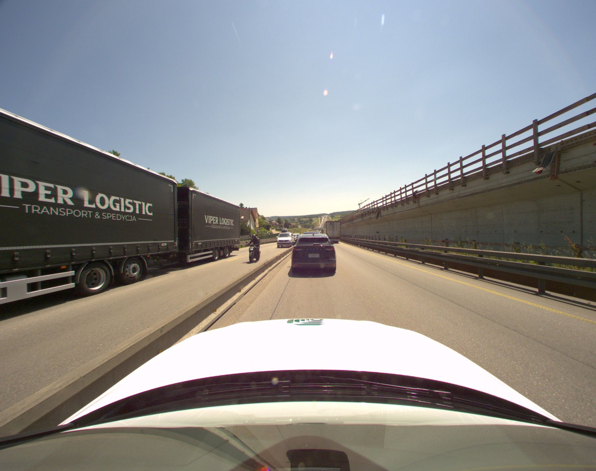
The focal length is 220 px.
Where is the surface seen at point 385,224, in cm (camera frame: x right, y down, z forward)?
(1108, -125, 2953)

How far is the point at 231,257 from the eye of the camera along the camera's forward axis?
1678 centimetres

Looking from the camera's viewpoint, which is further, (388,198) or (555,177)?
(388,198)

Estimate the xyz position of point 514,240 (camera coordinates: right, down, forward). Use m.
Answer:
(10.45, 0.33, 10.99)

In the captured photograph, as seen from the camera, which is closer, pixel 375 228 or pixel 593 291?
pixel 593 291

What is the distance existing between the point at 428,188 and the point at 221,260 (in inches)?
611

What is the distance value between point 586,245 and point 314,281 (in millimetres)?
8503

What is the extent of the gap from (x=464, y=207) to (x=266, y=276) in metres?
13.4

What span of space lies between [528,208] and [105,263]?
16.7 metres

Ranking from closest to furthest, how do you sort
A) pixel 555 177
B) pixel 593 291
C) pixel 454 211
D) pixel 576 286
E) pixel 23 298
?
pixel 23 298
pixel 593 291
pixel 576 286
pixel 555 177
pixel 454 211

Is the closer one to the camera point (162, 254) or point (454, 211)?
point (162, 254)

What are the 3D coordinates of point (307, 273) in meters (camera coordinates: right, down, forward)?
(0.22, 1.53, 8.76)

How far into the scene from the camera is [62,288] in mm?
5261

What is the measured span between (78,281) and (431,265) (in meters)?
13.0

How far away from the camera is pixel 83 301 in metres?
5.46

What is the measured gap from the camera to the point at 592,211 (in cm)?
789

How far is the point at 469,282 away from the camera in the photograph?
6.84 metres

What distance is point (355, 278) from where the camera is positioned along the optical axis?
306 inches

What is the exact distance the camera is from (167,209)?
9227 mm

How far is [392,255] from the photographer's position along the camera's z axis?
15.6m

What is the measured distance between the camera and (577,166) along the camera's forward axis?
7.43 meters

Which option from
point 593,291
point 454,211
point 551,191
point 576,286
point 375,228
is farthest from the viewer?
point 375,228

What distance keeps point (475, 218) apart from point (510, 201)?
252 centimetres
